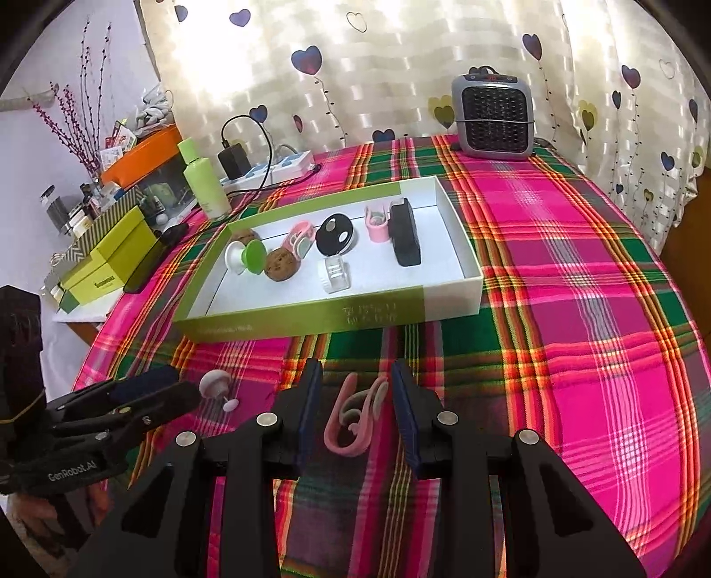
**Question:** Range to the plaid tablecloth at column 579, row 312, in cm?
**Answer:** 14.5

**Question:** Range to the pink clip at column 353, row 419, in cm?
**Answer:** 13.9

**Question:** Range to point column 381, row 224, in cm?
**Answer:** 24.2

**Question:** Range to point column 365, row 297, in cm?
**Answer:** 16.3

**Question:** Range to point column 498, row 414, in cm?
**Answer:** 12.4

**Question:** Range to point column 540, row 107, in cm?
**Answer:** 37.8

